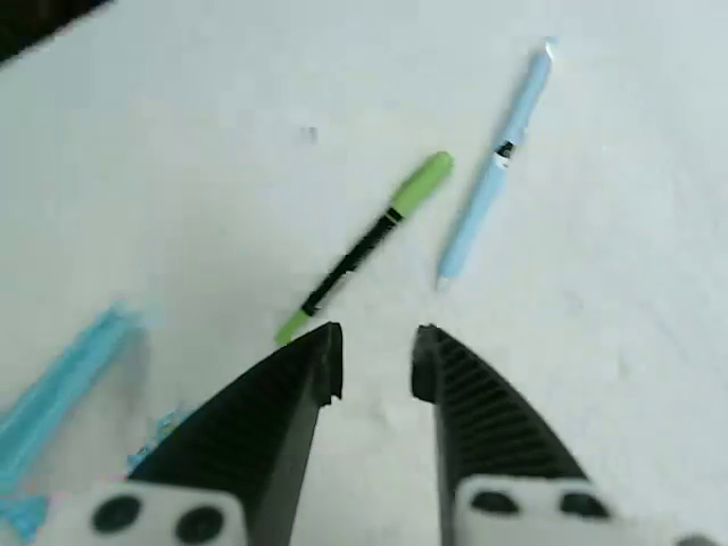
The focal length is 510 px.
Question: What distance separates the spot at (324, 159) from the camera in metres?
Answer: 0.333

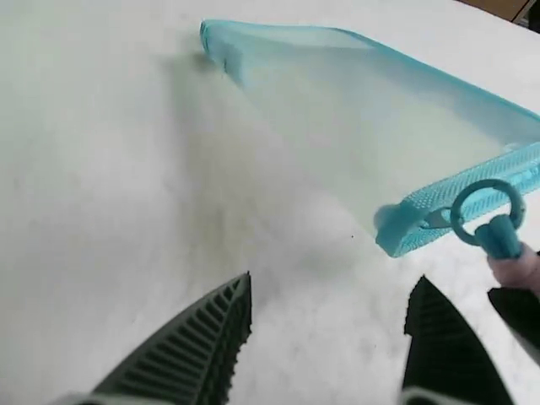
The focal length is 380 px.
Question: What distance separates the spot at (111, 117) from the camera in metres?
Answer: 0.258

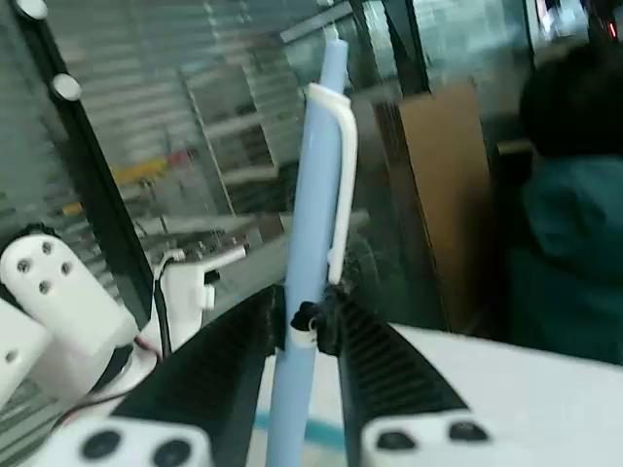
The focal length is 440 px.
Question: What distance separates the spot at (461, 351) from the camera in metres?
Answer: 0.544

